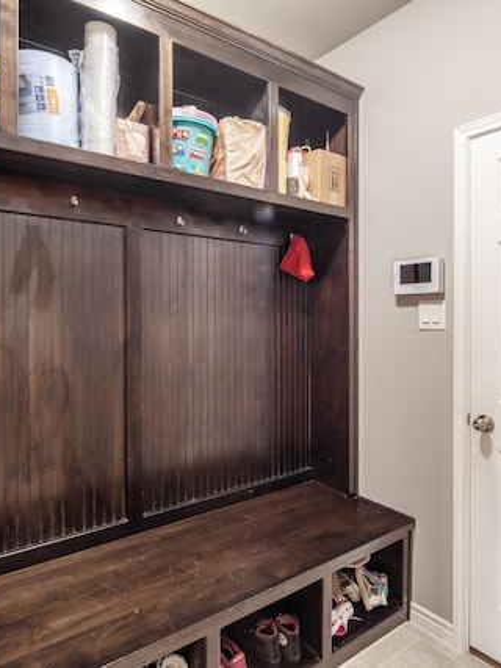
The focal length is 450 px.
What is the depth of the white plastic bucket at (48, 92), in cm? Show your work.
Endpoints: (48, 51), (48, 142)
Real size ≈ 27.5 cm
Apparent size = 142 - 51 = 91 px
Distance = focal length × real size / apparent size = 450 × 27.5 / 91 = 136.0 cm
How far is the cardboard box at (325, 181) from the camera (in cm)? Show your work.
Endpoints: (325, 149), (325, 203)
Real size ≈ 24.9 cm
Apparent size = 203 - 149 = 54 px
Distance = focal length × real size / apparent size = 450 × 24.9 / 54 = 207.5 cm
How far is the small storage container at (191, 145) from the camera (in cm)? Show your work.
Endpoints: (195, 106), (192, 174)
Real size ≈ 25.1 cm
Apparent size = √((195 - 192)² + (174 - 106)²) = 68 px
Distance = focal length × real size / apparent size = 450 × 25.1 / 68 = 166.1 cm
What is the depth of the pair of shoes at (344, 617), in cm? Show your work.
Endpoints: (343, 601), (343, 636)
Real size ≈ 14.1 cm
Apparent size = 636 - 601 = 35 px
Distance = focal length × real size / apparent size = 450 × 14.1 / 35 = 181.3 cm
